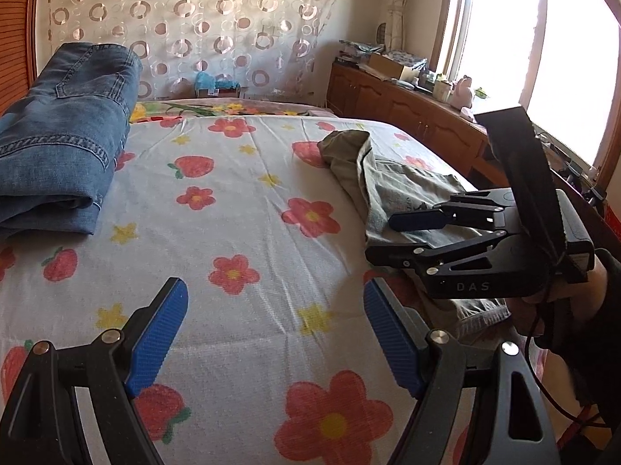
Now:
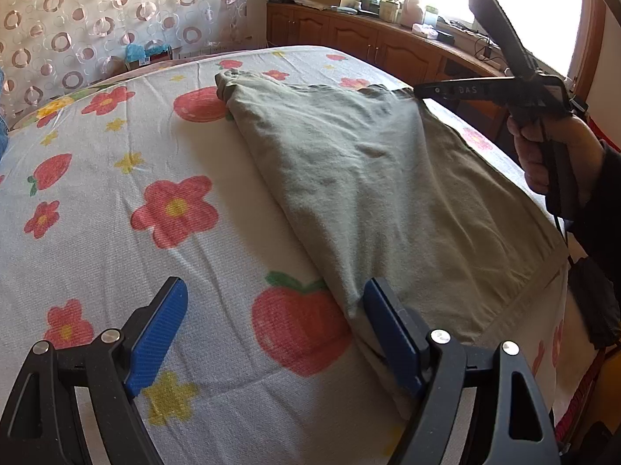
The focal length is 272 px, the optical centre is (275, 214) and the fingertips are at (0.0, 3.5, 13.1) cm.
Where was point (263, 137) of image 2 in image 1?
[365, 189]
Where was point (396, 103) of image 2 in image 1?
[444, 185]
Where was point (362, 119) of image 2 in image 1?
[424, 192]
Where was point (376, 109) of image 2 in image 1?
[430, 185]
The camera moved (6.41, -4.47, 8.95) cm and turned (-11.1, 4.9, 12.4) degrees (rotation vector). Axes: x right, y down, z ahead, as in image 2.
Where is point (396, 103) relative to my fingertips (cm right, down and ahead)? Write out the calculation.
Same point in image 1: (444, 185)
Lens distortion: too large to triangulate
Depth by eye: about 23.2 cm
Right of the camera: about 11.9 cm
Down from the camera: about -10.8 cm
Offset = (right, down, depth) - fingertips = (11.9, -10.8, 23.2) - (0.0, 3.5, 13.1) = (11.9, -14.3, 10.1) cm
If I closed now, would that point be between the fingertips? no
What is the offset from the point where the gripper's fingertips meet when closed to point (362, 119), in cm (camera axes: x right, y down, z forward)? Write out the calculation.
Same point in image 1: (424, 192)
Lens distortion: too large to triangulate
Depth by eye: about 20.8 cm
Right of the camera: about 7.3 cm
Down from the camera: about -7.8 cm
Offset = (right, down, depth) - fingertips = (7.3, -7.8, 20.8) - (0.0, 3.5, 13.1) = (7.3, -11.3, 7.7) cm
If I closed now, would that point be between the fingertips? no
